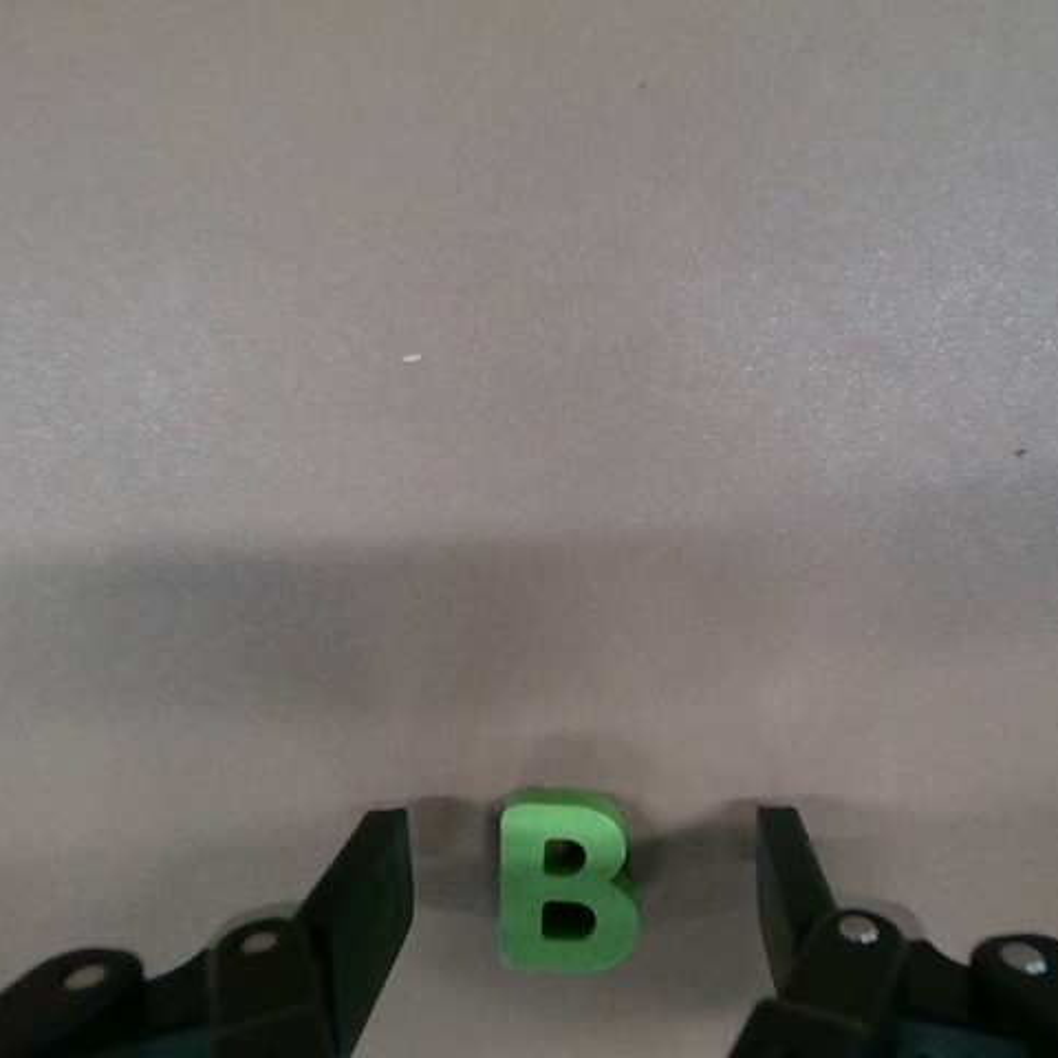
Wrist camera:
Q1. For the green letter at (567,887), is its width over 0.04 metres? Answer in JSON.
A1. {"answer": false}

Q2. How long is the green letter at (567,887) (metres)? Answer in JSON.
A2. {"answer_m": 0.032}

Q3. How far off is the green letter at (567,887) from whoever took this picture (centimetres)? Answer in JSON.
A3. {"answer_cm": 15.1}

